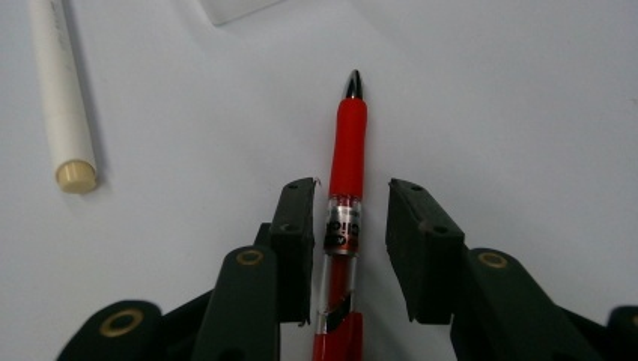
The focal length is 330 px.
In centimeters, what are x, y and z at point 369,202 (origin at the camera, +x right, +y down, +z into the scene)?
(1.8, 0.8, 11.9)

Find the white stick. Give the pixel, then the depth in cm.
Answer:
[60,91], 12.6 cm

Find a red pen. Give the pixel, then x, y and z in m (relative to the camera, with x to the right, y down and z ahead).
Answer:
(346, 151), at (0.010, -0.010, 0.117)

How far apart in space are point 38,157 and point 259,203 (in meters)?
0.090

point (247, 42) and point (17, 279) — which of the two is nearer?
point (17, 279)

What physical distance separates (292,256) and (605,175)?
0.414ft

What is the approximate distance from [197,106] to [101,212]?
0.054m

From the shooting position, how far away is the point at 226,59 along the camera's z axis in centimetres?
14.2

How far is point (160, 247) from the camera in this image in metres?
0.114

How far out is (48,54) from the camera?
133 mm

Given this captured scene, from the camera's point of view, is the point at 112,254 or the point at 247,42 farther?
the point at 247,42

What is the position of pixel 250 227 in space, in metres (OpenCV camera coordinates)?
(-0.024, 0.017, 0.116)

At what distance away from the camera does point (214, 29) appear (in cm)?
14.8

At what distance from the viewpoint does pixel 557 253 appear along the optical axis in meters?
0.112

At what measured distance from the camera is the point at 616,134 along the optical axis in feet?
0.421

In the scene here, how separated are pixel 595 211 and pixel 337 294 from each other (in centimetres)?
9.8

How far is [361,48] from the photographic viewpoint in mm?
144

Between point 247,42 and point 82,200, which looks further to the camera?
point 247,42

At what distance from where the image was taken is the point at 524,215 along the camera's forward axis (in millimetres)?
117
